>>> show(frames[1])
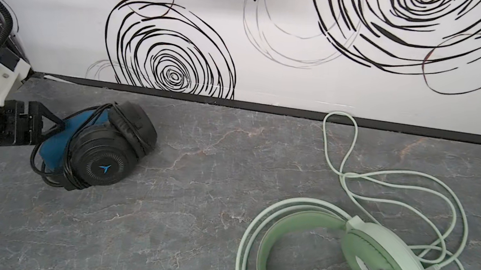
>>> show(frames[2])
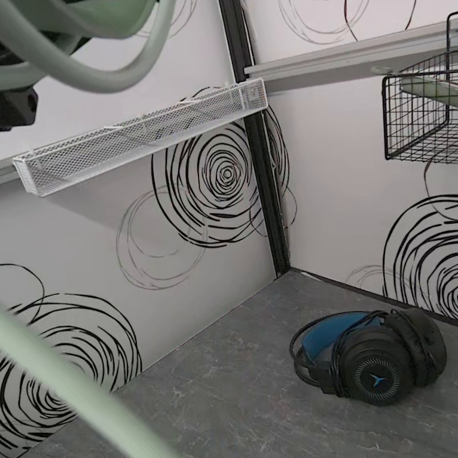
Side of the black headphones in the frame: right.
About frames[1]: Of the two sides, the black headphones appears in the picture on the left.
